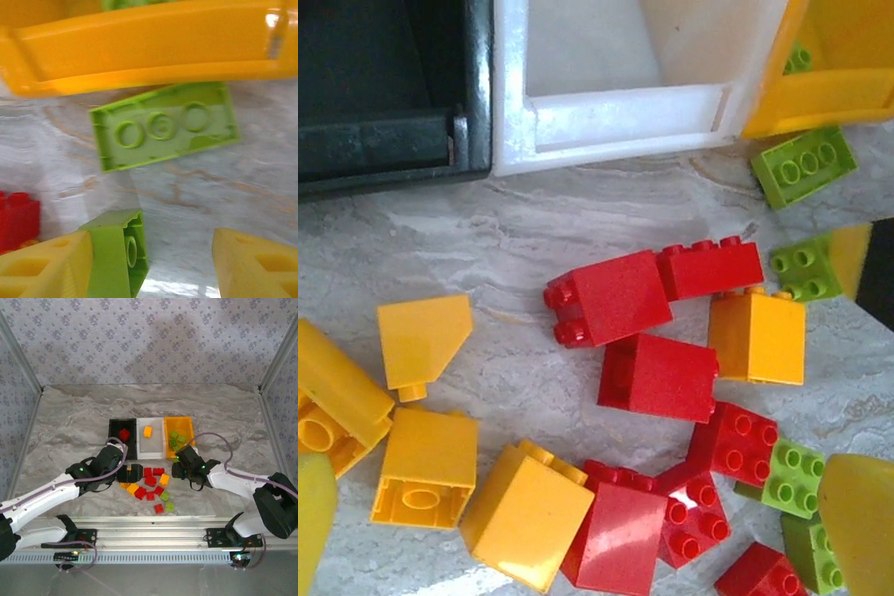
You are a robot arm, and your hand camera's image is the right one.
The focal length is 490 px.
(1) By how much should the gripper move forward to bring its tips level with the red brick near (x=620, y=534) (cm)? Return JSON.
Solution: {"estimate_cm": 5.9}
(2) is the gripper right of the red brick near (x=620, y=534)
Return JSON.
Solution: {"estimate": false}
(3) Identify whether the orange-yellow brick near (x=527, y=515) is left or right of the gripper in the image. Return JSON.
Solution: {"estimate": "left"}
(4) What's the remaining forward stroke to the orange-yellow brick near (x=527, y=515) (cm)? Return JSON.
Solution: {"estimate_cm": 5.4}
